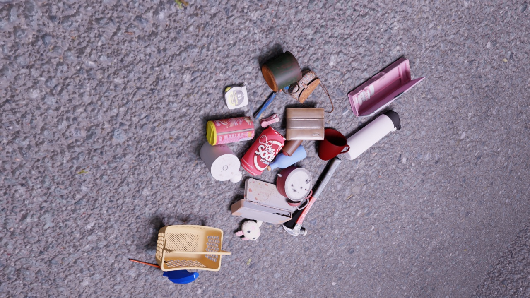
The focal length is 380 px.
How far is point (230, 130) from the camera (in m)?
1.015
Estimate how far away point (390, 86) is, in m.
1.166
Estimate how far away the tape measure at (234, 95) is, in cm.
103.5
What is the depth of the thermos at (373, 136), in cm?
131.5
